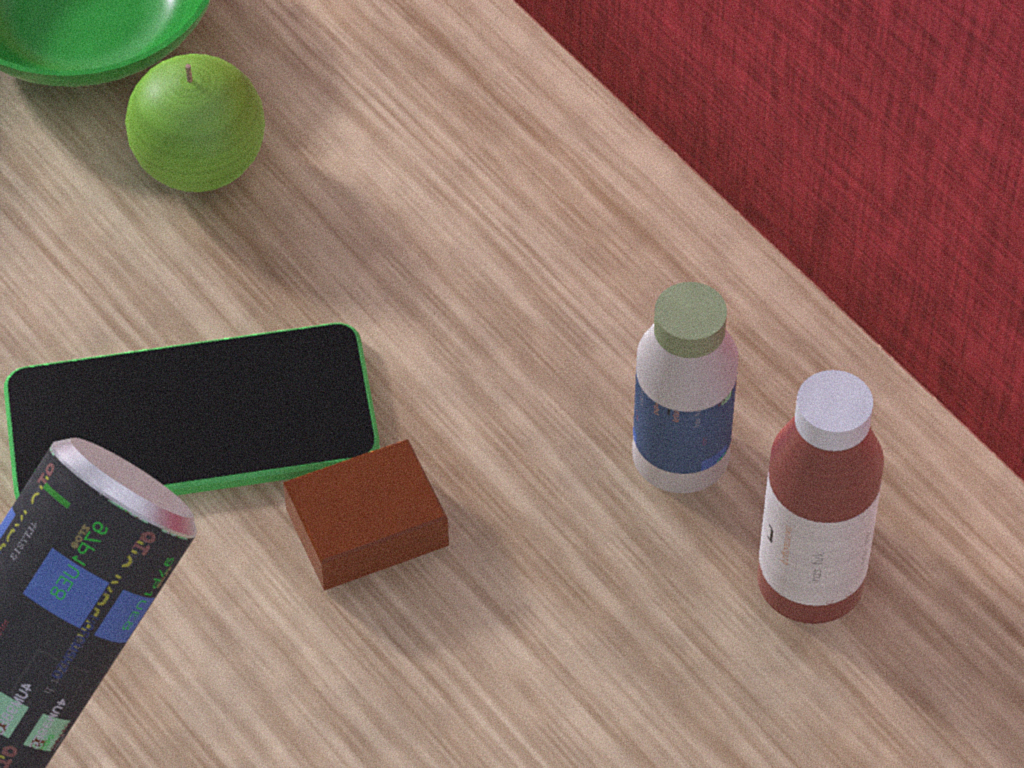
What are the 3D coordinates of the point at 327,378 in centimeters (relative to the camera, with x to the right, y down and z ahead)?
(-8.2, -0.2, 141.5)

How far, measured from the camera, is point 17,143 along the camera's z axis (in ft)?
4.941

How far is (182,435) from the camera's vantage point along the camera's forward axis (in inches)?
55.01

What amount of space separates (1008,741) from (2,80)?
0.578m

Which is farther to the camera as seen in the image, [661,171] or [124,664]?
[661,171]

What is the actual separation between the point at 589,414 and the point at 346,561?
5.43 inches

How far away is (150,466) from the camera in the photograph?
54.63 inches

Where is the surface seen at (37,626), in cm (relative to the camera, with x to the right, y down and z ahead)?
(-14.5, 7.4, 97.1)

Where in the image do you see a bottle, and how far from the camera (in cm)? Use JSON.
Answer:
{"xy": [685, 391], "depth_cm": 132.8}

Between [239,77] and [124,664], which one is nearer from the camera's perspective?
[124,664]

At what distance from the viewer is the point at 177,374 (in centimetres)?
141.7

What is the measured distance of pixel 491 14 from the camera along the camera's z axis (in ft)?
5.094

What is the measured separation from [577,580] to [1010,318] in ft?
1.404

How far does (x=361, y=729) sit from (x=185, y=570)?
0.362 ft

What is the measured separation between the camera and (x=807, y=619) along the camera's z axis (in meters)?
1.347

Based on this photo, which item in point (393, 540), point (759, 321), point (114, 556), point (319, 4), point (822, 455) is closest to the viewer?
point (114, 556)

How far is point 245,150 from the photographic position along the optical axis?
4.786 feet

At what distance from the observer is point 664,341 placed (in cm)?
131.7
